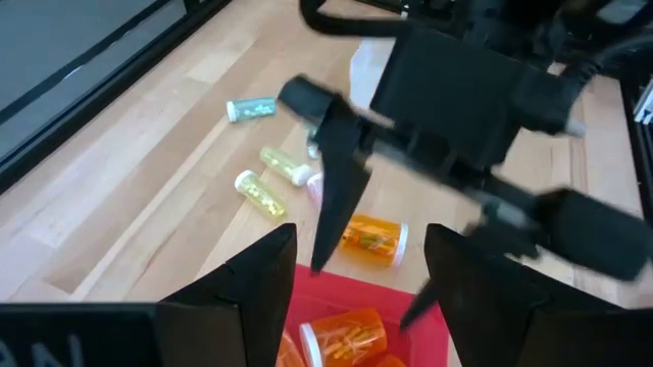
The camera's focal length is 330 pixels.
Looking through the camera, the white cap seen at (401, 245) is about 32.6 centimeters away.
Looking through the camera, pixel (239, 179) is about 37.2 centimeters away.
Looking through the camera, pixel (436, 346) is about 27.4 centimeters away.
Looking through the camera, pixel (103, 262) is about 32.6 centimeters away.
Looking through the camera, pixel (552, 142) is about 48.5 centimeters away.
Looking through the camera, pixel (448, 50) is about 11.7 centimeters away.
